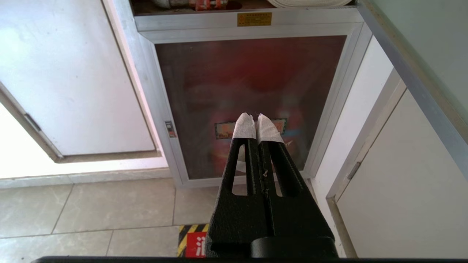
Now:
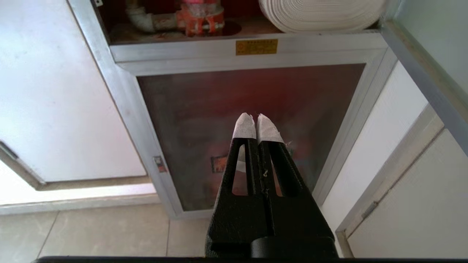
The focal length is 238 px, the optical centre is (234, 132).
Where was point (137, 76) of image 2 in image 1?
[155, 44]
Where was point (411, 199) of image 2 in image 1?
[386, 152]
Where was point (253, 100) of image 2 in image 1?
[252, 68]
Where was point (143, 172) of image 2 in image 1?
[152, 147]
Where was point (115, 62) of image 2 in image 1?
[138, 31]
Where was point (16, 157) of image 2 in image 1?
[39, 129]
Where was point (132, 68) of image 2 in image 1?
[152, 36]
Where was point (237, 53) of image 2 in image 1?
[238, 24]
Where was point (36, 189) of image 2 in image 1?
[55, 161]
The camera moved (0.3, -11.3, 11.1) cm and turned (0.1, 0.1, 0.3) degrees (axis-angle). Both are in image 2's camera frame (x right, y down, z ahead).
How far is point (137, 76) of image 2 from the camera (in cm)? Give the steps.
Same point in image 1: (155, 44)
Lens distortion: small
Without the rotation = (155, 44) rotated by (-0.1, -0.1, -0.3) degrees = (154, 45)
Parallax in y = 45 - 76 = -31 px
Pixels from centre = 45 - 132 = -87 px
Depth = (focal length * move down - pixels from centre * move ahead) / parallax = (238 * (-11.3) - (-87) * 11.1) / (-31) = (-2689.4 - (-965.7)) / (-31) = -1723.7 / (-31) = 55.6 cm
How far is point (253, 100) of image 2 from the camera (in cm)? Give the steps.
Same point in image 1: (252, 68)
Lens distortion: small
Without the rotation = (252, 68) rotated by (-0.1, -0.1, -0.3) degrees = (251, 68)
Parallax in y = 68 - 100 = -32 px
Pixels from centre = 68 - 132 = -64 px
Depth = (focal length * move down - pixels from centre * move ahead) / parallax = (238 * (-11.3) - (-64) * 11.1) / (-32) = (-2689.4 - (-710.4)) / (-32) = -1979 / (-32) = 61.8 cm
